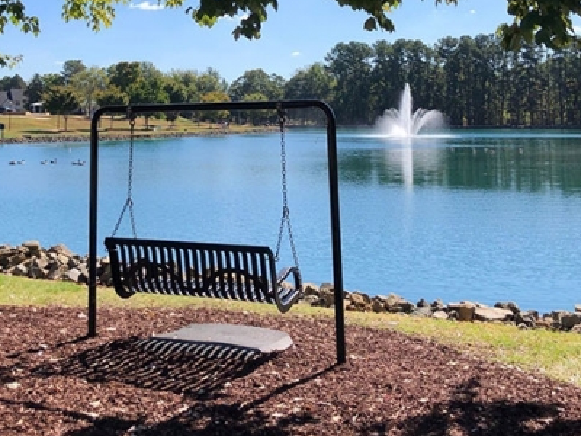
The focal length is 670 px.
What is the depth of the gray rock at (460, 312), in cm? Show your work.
Opposite edges: (448, 307), (475, 307)
Real size ≈ 34.9 cm
Size in the image = 475 − 448 = 27 px
Distance from the camera = focal length × real size / size in the image = 670 × 34.9 / 27 = 866.0 cm
